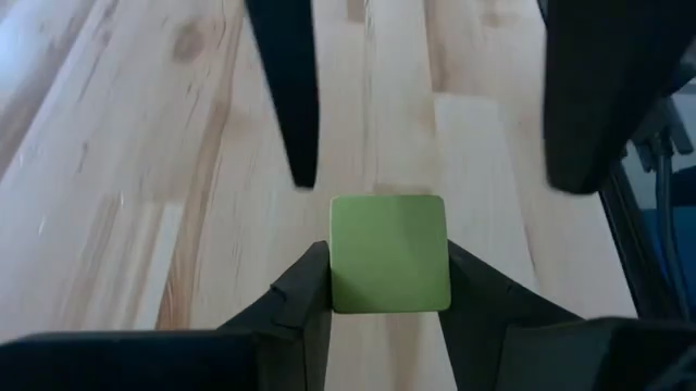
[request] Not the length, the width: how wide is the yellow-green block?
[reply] That'd be about 2.9 cm.
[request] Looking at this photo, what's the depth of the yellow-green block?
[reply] It's about 8.8 cm away.
